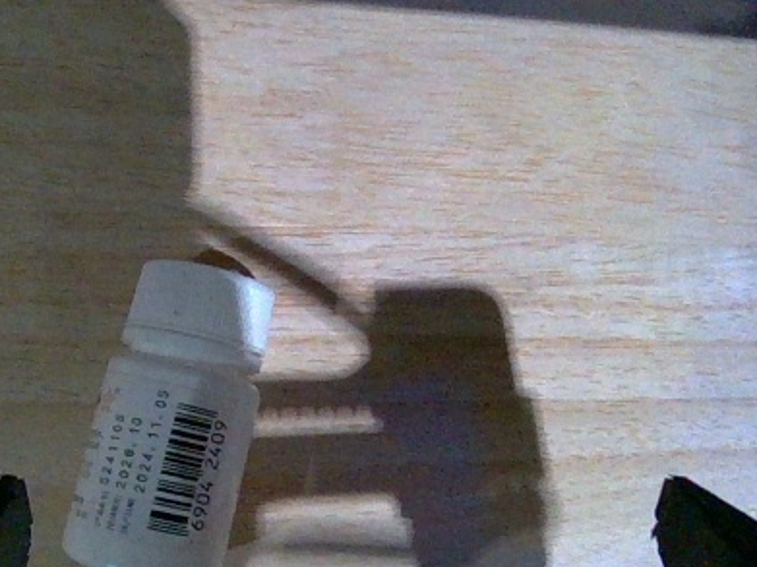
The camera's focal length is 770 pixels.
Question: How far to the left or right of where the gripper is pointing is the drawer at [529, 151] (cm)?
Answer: right: 4.6 centimetres

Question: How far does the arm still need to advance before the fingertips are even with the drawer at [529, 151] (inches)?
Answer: 3.4 inches

